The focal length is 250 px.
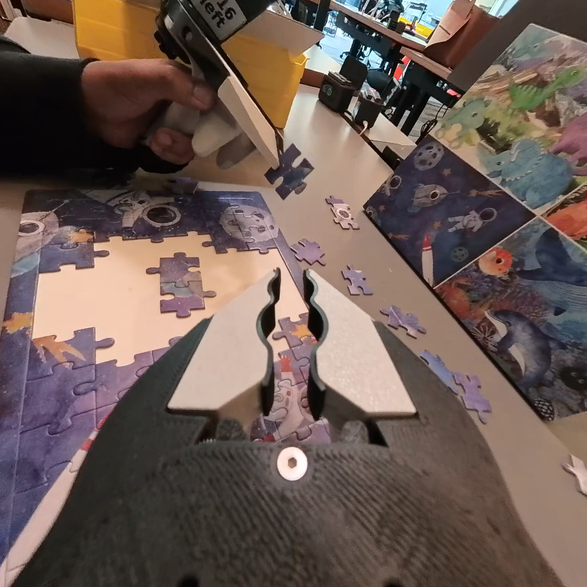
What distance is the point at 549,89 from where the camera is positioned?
22.5cm

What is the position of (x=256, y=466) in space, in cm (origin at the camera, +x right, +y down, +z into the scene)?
(-0.7, 3.5, 4.9)

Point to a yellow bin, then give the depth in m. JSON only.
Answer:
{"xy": [263, 63], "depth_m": 0.354}

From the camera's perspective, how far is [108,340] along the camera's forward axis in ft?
0.536

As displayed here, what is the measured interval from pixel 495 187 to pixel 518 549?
30.6cm

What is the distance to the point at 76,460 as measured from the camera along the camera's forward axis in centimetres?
12.6

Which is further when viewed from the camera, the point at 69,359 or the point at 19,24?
the point at 19,24

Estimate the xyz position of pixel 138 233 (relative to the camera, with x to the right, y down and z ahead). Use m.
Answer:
(-0.139, -0.054, 0.221)

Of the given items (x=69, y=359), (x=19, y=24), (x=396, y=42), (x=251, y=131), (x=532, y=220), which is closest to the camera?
(x=69, y=359)

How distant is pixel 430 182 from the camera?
0.956ft

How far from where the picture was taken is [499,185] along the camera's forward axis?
248 mm

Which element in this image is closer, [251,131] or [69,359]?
[69,359]

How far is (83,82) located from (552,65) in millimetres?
401

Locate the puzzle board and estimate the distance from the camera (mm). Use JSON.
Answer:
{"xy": [110, 286], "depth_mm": 186}

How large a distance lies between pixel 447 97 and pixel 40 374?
238.6 centimetres

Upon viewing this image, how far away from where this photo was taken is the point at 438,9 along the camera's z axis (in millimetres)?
4331

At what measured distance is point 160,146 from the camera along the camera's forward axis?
0.218 m

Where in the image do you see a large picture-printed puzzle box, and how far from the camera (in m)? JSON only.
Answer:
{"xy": [492, 222], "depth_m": 0.251}

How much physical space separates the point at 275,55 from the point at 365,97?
0.286 m

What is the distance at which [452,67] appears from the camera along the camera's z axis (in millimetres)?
1679
